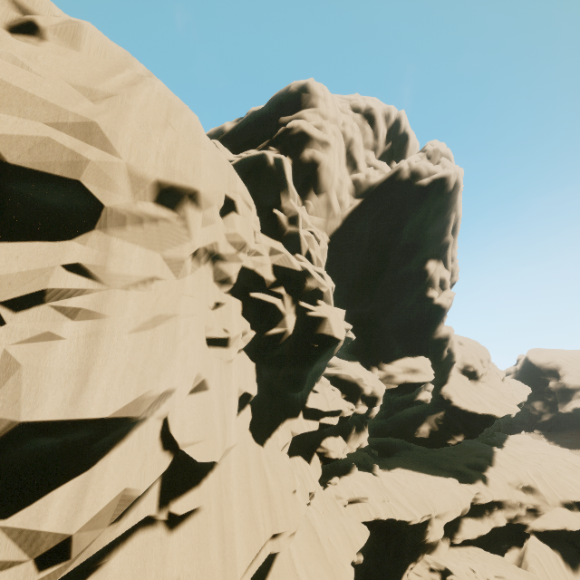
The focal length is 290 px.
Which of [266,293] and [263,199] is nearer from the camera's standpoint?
[266,293]

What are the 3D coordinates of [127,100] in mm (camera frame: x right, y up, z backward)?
(-3484, 4066, -6211)

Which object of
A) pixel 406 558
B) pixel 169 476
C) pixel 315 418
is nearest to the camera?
pixel 169 476

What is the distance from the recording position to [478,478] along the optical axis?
2781cm

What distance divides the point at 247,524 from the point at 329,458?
10.5 metres

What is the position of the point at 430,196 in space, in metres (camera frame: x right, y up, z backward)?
(13.12, 8.79, -27.17)

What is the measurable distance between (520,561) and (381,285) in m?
25.7

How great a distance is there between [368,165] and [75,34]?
25.5 metres

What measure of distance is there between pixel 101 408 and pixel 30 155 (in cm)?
397

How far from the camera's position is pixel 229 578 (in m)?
7.00

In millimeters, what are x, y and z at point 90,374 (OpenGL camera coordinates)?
(-3330, -1412, -4832)

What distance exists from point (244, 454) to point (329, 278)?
918 centimetres

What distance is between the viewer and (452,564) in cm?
1952

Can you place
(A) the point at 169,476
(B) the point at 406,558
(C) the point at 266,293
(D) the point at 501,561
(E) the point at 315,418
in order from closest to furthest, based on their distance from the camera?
(A) the point at 169,476
(C) the point at 266,293
(E) the point at 315,418
(B) the point at 406,558
(D) the point at 501,561

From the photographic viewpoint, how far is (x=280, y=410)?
47.6ft

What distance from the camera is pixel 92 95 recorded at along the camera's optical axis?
582cm

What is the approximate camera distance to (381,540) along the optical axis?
1884cm

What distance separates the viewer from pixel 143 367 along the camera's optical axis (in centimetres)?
566

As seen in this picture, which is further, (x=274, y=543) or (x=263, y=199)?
(x=263, y=199)

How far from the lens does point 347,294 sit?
27844mm

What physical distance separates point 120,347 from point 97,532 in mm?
3109

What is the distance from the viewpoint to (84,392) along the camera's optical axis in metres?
4.63
